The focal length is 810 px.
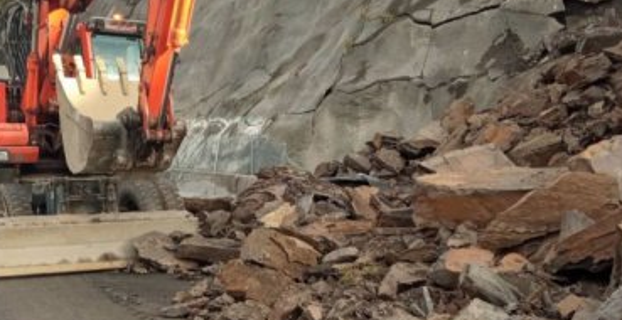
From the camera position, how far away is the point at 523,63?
12702 millimetres

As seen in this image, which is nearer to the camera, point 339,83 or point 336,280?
point 336,280

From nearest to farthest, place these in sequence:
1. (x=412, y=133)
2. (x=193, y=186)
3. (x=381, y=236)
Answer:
1. (x=381, y=236)
2. (x=412, y=133)
3. (x=193, y=186)

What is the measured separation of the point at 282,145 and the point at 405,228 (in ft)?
25.6

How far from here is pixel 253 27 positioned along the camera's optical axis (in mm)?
20278

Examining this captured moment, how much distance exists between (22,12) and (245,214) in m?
4.08

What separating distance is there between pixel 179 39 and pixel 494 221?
408 centimetres

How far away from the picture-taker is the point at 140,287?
8.38 meters

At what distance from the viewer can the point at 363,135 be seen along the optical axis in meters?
14.5

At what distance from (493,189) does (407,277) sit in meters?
1.27

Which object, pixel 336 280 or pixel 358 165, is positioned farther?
pixel 358 165

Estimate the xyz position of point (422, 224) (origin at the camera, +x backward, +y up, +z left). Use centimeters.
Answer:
(-789, -62, -106)

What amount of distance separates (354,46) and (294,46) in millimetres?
2776

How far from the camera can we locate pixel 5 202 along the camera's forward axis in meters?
9.58

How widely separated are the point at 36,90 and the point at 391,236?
522cm

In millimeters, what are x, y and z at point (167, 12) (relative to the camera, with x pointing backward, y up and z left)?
(-8953, 1620, 1577)

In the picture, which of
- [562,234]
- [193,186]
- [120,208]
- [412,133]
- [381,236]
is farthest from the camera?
[193,186]

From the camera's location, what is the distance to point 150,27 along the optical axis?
30.2 ft

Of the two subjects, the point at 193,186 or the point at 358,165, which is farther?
the point at 193,186

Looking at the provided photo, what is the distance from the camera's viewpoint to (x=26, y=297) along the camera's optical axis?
7880mm

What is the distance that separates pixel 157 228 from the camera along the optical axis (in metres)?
9.54

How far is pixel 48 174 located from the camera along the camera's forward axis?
1045cm

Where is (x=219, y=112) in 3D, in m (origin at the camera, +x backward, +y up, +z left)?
(-19.01, 1.12, 2.13)
